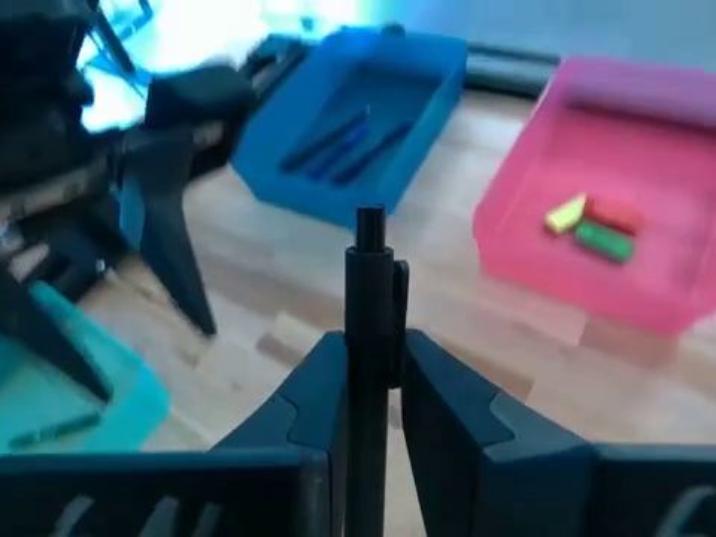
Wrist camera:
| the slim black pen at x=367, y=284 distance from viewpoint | 10 cm |
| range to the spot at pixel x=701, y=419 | 36 cm |
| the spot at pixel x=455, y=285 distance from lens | 46 cm |
